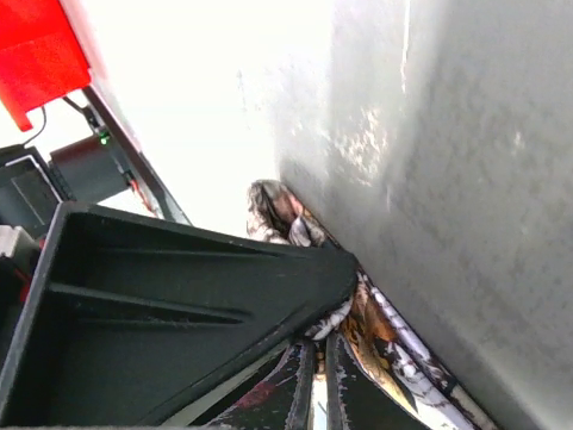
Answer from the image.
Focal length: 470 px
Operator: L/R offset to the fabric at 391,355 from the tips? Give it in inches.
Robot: Right 0.8 in
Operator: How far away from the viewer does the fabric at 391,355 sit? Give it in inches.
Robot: 5.2 in
